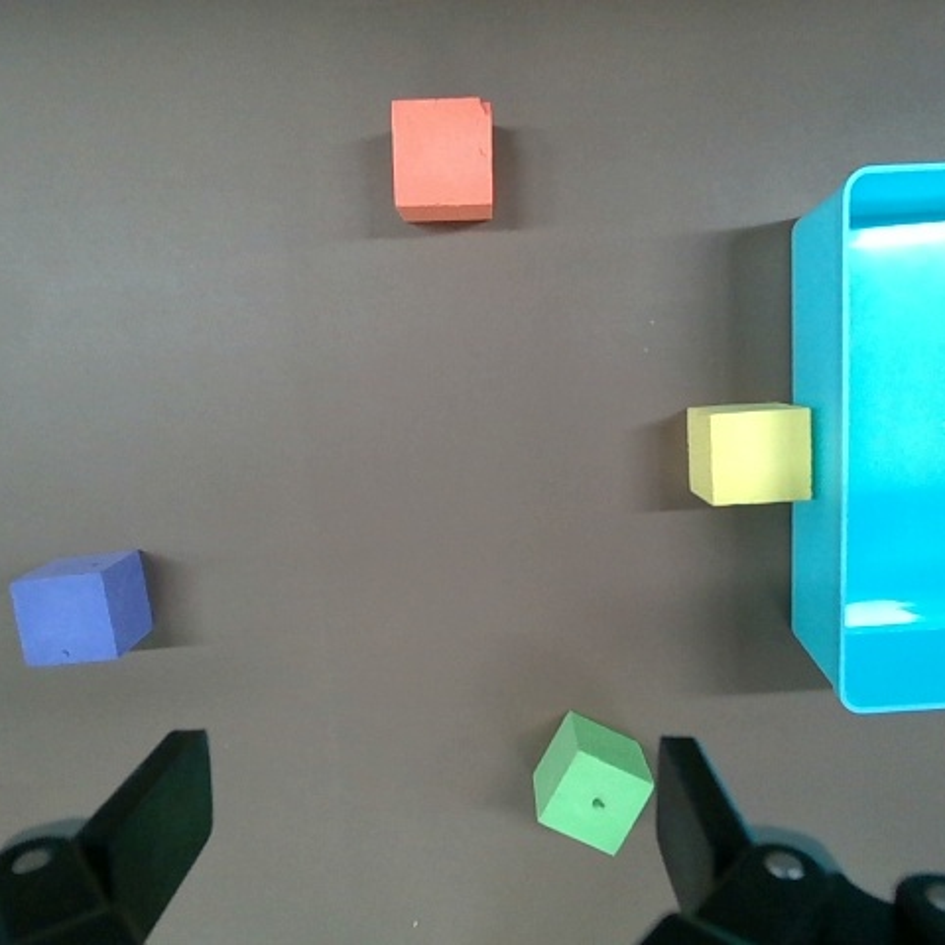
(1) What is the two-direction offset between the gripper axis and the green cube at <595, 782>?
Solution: Right by 8.5 cm, down by 18.9 cm.
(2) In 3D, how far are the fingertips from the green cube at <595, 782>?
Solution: 39.3 cm.
